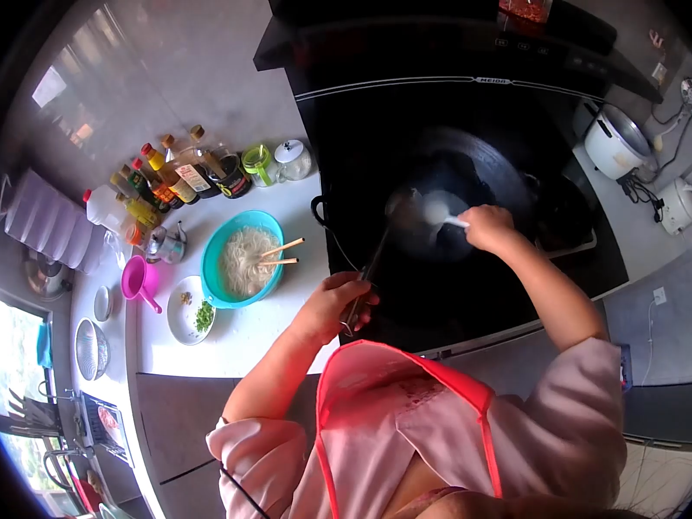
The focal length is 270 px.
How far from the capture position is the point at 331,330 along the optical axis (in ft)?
1.067

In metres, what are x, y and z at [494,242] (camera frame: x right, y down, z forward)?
(0.220, -0.025, 0.351)

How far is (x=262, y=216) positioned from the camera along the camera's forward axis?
2.006ft

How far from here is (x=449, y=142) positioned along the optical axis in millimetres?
528

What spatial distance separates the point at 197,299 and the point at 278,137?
48.6cm

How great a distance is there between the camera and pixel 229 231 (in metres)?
0.607

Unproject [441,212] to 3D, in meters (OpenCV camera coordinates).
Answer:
(0.203, -0.101, 0.539)

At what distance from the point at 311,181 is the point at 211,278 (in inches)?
14.57

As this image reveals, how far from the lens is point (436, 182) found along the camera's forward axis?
1.880 feet

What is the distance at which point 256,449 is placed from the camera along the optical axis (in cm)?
25.5

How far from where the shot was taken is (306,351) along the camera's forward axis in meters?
0.322

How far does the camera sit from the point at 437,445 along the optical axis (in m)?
0.203

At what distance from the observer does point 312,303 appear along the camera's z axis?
1.059ft

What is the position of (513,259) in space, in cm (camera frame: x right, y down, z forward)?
(24.1, 0.0, 33.0)

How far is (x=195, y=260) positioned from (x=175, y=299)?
0.144 meters

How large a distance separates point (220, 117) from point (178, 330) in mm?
570
